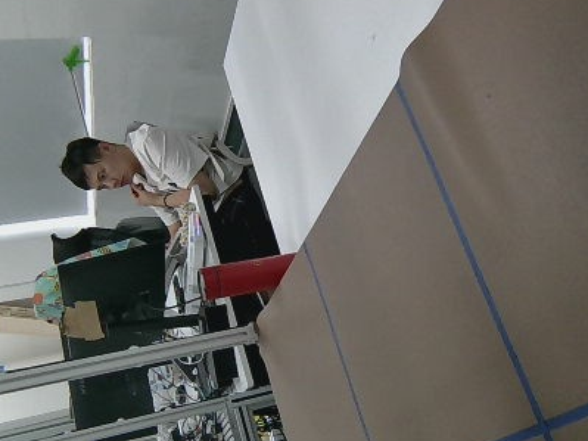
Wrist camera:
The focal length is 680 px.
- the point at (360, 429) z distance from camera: 100.3 centimetres
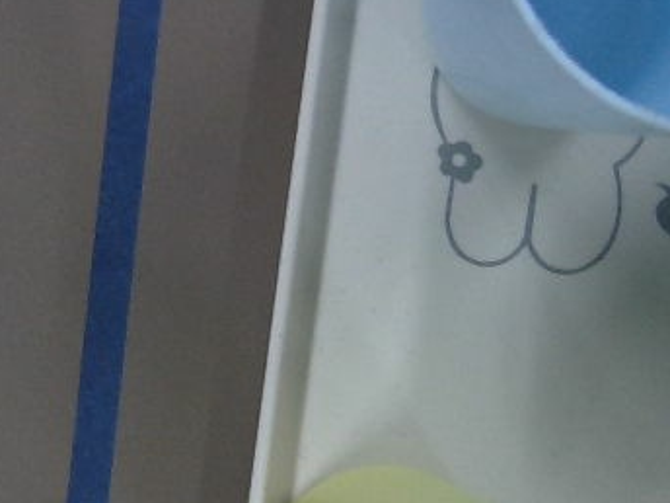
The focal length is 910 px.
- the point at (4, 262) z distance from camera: 20.5 centimetres
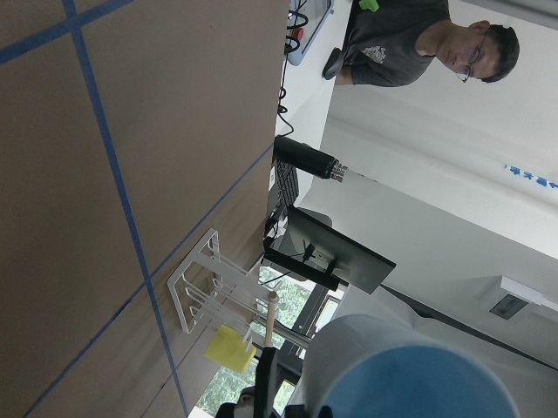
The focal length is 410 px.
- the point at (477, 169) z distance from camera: 247.3 centimetres
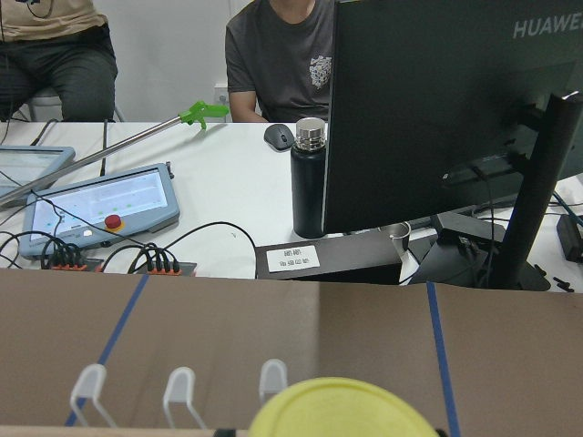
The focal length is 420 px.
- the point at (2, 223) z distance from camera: 87.3 centimetres
